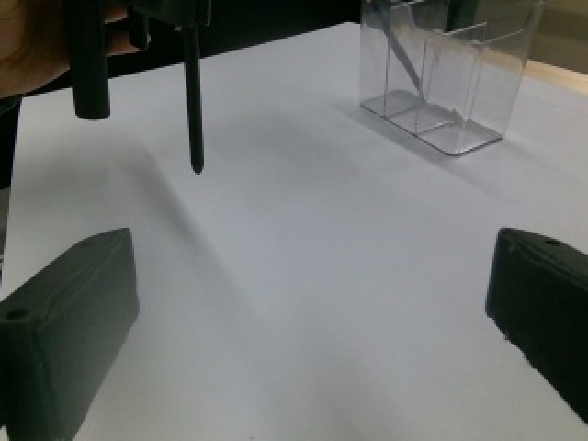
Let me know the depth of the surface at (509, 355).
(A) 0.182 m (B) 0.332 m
A

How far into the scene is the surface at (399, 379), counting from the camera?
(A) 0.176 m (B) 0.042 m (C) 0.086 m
A

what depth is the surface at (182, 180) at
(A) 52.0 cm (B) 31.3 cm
B

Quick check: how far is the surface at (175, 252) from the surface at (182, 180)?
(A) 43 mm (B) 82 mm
B

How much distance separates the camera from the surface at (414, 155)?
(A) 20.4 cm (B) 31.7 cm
B

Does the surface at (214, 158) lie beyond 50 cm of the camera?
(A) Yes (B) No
B

